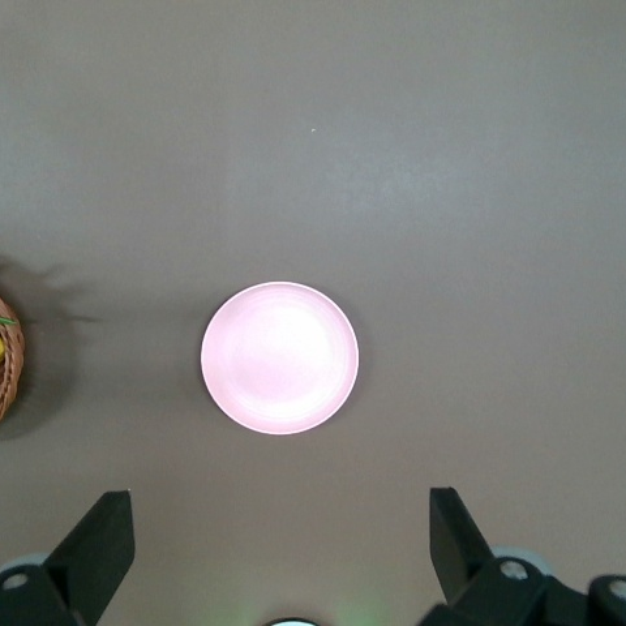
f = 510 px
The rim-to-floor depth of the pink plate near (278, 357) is 1.2 cm.
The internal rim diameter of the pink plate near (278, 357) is 17.9 cm.
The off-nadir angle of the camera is 9°.
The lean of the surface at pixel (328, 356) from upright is 82°.
